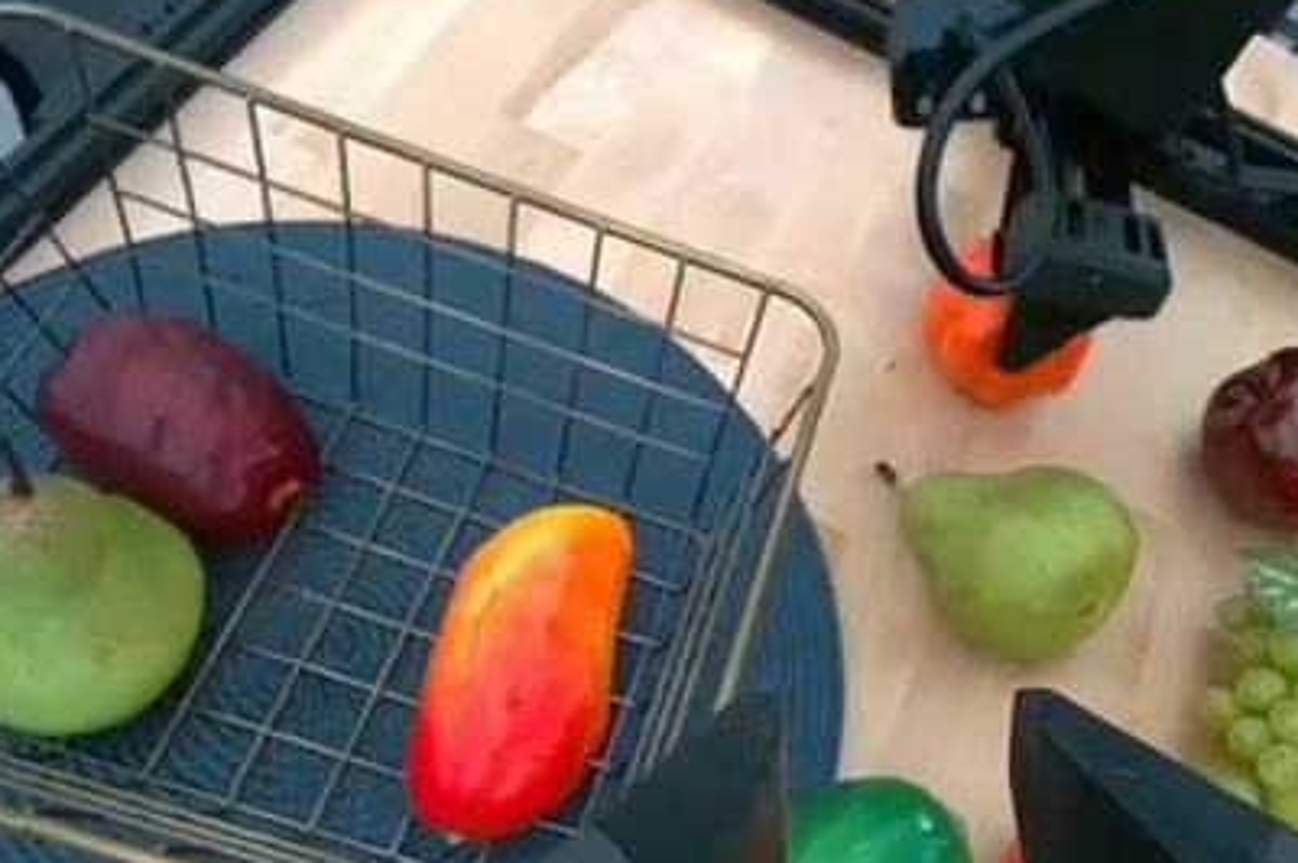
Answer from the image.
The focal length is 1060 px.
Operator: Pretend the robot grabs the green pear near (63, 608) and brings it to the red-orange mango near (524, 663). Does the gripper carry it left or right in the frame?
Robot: Right.
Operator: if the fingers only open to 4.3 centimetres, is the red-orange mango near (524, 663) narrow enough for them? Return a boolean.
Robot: False
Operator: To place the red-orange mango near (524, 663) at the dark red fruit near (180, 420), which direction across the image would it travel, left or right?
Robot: Left.
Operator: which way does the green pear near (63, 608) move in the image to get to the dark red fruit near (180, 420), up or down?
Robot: Up.
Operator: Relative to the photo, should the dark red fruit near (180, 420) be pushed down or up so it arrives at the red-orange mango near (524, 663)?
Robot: Down.
